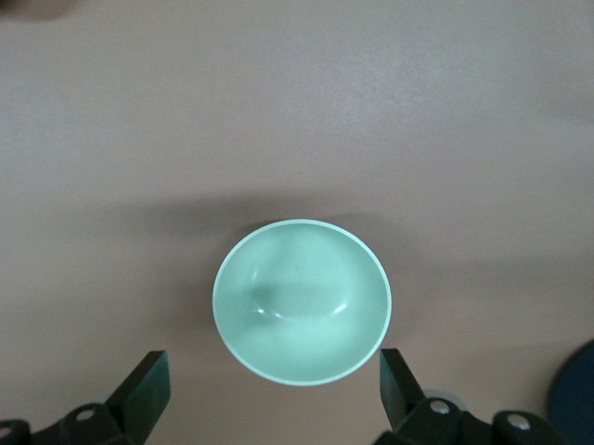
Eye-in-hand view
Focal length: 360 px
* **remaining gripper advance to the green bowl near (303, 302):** 15.3 cm.
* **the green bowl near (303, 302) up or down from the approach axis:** Down.
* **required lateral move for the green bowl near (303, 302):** Right.
